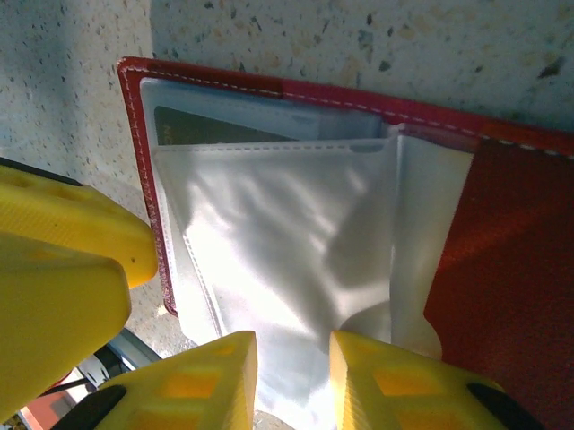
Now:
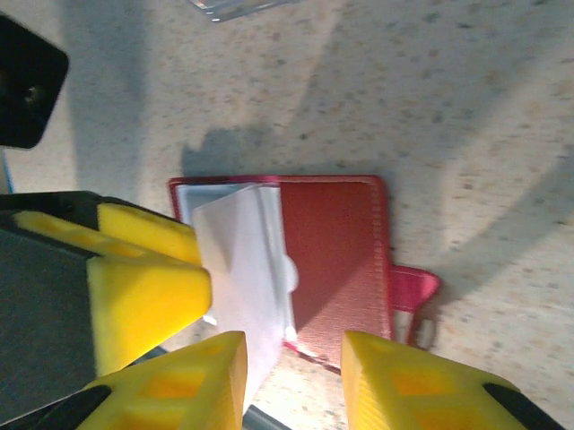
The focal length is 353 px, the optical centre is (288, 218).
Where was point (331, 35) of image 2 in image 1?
out of view
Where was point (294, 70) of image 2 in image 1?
out of view
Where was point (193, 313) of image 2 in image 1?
moved
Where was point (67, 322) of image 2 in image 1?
out of view
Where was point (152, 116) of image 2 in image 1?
out of view
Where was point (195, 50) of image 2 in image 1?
out of view
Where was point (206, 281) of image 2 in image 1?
moved
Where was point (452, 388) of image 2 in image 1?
on the gripper
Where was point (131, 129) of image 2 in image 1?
out of view
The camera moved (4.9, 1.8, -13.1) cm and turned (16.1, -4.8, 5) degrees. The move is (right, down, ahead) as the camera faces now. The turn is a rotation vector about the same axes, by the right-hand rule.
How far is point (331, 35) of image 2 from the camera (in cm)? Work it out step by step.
Match in image 1: out of view, so can't triangulate
Depth ≈ 14.7 cm
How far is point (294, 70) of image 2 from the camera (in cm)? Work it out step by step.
Match in image 1: out of view, so can't triangulate
Depth ≈ 16.3 cm
